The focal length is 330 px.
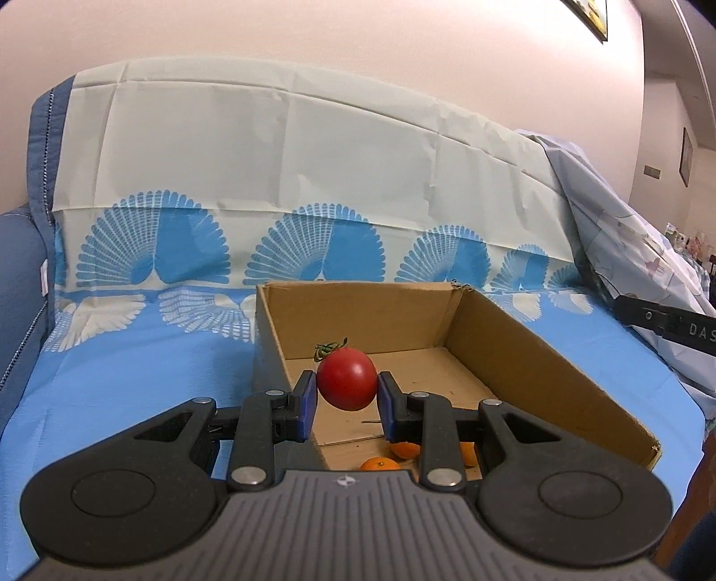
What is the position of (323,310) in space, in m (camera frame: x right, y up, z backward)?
(-0.028, -0.012, -0.378)

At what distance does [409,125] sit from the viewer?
0.60 m

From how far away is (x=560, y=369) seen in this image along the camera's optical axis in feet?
1.00

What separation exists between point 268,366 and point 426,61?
2.716 feet

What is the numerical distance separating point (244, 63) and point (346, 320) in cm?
47.1

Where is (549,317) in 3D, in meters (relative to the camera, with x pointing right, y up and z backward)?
(0.499, -0.045, -0.717)

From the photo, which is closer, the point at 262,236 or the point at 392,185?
the point at 262,236

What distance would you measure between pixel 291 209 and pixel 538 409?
0.48 meters

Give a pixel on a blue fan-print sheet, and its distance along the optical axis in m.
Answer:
(134, 380), 0.326 m

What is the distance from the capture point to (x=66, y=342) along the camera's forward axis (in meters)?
0.35

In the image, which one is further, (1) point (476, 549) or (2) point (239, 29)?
(2) point (239, 29)

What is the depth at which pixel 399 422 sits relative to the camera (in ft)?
0.33

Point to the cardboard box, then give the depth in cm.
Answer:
(536,358), 33.6 cm

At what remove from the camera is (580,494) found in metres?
0.04

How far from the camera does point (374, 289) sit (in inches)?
15.33

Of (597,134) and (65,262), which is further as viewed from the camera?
(597,134)

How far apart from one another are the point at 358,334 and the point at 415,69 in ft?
2.27

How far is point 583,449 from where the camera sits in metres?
0.06

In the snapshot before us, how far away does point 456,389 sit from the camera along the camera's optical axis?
394mm
